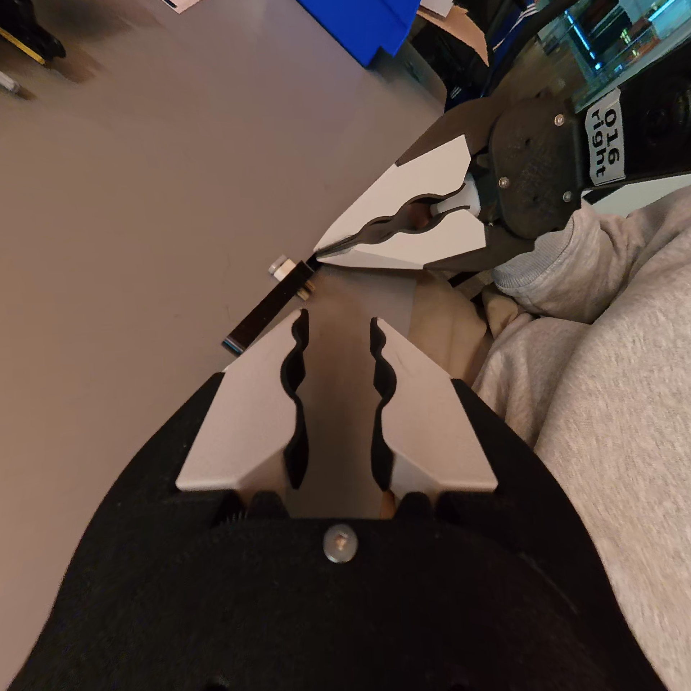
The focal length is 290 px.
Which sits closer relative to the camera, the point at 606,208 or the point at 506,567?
the point at 506,567

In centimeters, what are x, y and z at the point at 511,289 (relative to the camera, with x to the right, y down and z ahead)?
(18.3, -6.2, 31.9)

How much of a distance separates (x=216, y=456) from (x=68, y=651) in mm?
34

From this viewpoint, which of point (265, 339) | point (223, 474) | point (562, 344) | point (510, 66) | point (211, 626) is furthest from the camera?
point (510, 66)

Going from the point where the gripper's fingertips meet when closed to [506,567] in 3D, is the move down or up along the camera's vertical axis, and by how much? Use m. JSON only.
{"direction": "down", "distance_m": 0.051}

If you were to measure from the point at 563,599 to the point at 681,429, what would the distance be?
184 millimetres

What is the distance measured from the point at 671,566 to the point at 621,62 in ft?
18.331

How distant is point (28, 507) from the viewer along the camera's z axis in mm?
90

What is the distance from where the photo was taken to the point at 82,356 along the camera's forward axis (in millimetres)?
109

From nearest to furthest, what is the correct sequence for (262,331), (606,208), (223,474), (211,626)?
(211,626)
(223,474)
(262,331)
(606,208)

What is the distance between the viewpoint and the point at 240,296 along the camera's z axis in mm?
152

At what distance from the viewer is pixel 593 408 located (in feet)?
0.565

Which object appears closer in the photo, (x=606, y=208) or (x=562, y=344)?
(x=562, y=344)

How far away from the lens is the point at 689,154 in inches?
4.20

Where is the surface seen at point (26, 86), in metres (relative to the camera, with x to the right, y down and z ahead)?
(-0.142, -0.115, 0.129)

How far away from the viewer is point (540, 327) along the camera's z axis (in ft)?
0.913

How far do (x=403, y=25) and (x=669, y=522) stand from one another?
0.435m

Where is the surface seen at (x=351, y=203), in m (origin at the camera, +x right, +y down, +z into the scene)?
(0.004, -0.112, 0.229)

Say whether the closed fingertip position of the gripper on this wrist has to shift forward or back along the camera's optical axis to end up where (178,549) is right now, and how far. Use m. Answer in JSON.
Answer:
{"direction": "back", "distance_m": 0.100}

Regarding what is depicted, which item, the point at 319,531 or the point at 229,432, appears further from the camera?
the point at 229,432

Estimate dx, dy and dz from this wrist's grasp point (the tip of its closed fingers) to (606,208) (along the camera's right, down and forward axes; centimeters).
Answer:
(112.3, -57.5, 109.3)

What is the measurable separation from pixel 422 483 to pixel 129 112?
21.9cm

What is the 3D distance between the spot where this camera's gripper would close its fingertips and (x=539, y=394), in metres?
0.163

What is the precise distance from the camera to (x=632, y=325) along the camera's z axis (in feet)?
0.601

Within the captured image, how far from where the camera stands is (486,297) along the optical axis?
0.349 meters

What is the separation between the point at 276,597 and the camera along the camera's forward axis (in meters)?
0.044

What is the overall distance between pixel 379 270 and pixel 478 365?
0.497ft
